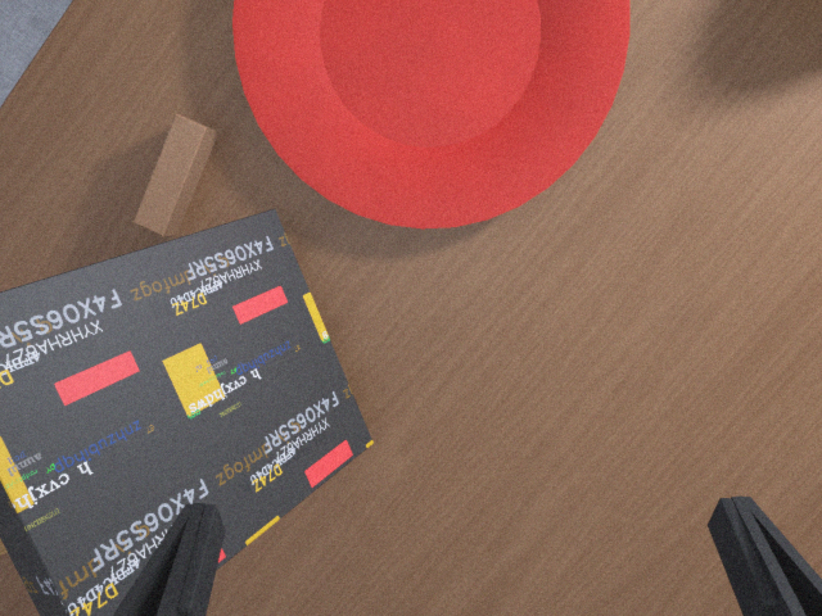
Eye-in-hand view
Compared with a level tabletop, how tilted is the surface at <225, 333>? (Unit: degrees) 55°.
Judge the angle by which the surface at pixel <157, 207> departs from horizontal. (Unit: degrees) 0°.
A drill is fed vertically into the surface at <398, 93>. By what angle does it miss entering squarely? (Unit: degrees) 0°.
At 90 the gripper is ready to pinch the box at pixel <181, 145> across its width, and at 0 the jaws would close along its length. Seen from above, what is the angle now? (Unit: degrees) 64°.
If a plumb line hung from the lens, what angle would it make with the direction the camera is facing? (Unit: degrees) 9°.
